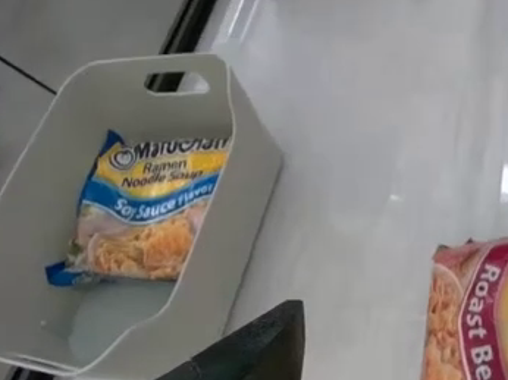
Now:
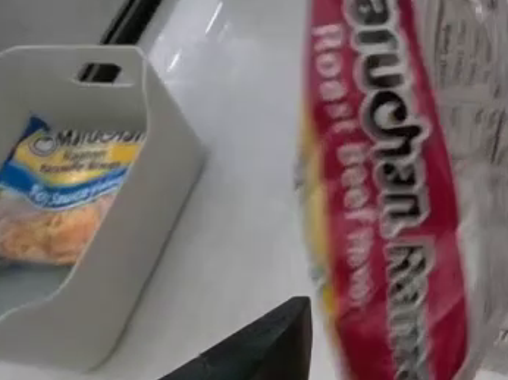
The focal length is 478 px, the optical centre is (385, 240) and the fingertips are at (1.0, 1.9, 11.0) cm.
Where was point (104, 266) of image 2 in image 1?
[203, 278]
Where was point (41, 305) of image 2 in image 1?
[153, 322]
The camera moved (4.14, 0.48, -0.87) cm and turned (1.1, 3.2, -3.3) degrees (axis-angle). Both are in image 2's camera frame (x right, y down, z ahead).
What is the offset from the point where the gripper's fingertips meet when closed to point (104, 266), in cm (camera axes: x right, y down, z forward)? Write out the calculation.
Same point in image 1: (203, 278)
Lens distortion: small
With the camera's turn undone = (203, 278) rotated by (-1.1, -3.2, 3.3) degrees = (169, 277)
Disparity in x = 169 - 104 = 65 px
Pixels from centre = 169 - 385 = -216 px
Depth = (focal length · move right - pixels from centre · move ahead) / disparity = (478 · 4.14 - (-216) · (-0.87)) / 65 = (1978.92 - 187.92) / 65 = 1791 / 65 = 27.6 cm
Right of the camera = (x - centre x) · depth / focal length = (104 - 385) · 27.6 / 478 = -16.2 cm
Down from the camera = (y - centre y) · depth / focal length = (266 - 240) · 27.6 / 478 = 1.5 cm
From the fingertips = (right, down, depth) - fingertips = (-16.2, 1.5, 27.6) - (1.0, 1.9, 11.0) = (-17.2, -0.4, 16.6) cm
Between the fingers? no
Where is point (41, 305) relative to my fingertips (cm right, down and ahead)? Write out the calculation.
Same point in image 1: (153, 322)
Lens distortion: small
With the camera's turn undone = (153, 322) rotated by (-1.1, -3.2, 3.3) degrees = (113, 319)
Disparity in x = 113 - 41 = 72 px
Pixels from centre = 113 - 385 = -272 px
Depth = (focal length · move right - pixels from centre · move ahead) / disparity = (478 · 4.14 - (-272) · (-0.87)) / 72 = (1978.92 - 236.64) / 72 = 1742.28 / 72 = 24.2 cm
Right of the camera ≈ -17.7 cm
Down from the camera ≈ 3.4 cm
From the fingertips = (right, down, depth) - fingertips = (-17.7, 3.4, 24.2) - (1.0, 1.9, 11.0) = (-18.7, 1.5, 13.2) cm
Between the fingers? no
